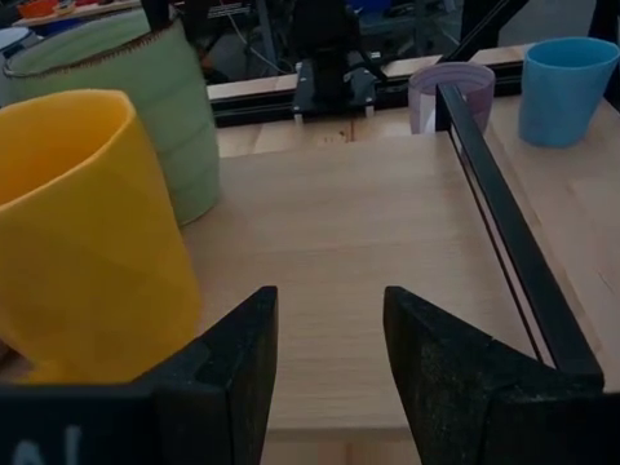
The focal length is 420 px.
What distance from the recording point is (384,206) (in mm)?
233

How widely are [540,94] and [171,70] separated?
1.411 ft

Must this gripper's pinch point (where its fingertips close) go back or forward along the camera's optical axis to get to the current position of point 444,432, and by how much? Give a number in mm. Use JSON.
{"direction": "back", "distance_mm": 36}

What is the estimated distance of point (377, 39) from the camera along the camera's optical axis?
9.138ft

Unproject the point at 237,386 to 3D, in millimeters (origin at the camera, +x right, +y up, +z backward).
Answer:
(-11, -23, -62)

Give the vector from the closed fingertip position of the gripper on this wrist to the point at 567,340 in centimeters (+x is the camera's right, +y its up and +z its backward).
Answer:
(6.7, -1.1, -1.1)

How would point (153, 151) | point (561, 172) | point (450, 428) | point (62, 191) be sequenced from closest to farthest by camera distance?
point (450, 428) → point (62, 191) → point (153, 151) → point (561, 172)

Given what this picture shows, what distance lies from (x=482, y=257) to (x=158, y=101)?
6.50 inches

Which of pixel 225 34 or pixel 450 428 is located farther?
pixel 225 34

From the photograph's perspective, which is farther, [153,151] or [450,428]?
[153,151]

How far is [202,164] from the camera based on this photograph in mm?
228

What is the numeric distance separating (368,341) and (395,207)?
0.286ft

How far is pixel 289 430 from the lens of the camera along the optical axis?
0.15 metres

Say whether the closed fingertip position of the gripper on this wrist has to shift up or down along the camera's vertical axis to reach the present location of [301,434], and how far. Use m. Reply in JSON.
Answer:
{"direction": "down", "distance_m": 0.052}

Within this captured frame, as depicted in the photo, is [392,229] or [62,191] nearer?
[62,191]

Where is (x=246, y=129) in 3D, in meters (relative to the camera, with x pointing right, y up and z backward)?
(-0.100, 0.160, -0.650)

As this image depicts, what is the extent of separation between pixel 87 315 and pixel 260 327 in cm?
8.6

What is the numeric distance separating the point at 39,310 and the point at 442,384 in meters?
0.12

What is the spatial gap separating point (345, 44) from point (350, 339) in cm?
52.2

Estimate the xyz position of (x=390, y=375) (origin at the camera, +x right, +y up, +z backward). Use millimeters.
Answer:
(30, -54, -157)

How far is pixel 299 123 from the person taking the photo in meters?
0.63

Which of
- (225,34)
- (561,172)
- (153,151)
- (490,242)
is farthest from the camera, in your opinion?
(225,34)

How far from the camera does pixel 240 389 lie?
2.50 inches

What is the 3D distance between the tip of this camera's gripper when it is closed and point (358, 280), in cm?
8.6

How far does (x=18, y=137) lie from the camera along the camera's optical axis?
0.16 metres

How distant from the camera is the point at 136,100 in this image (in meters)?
0.18

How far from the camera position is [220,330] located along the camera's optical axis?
0.08 metres
